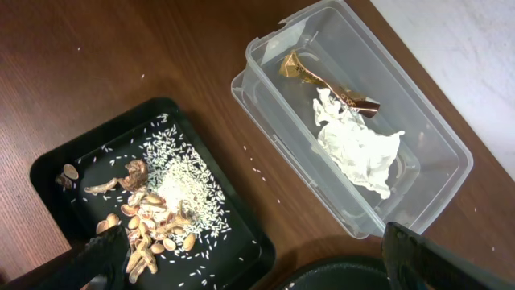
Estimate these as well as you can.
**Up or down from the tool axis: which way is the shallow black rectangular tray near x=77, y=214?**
Down

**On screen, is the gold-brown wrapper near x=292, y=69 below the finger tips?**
No

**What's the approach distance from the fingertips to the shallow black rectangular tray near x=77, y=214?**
183 mm

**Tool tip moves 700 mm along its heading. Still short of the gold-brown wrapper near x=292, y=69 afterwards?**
No

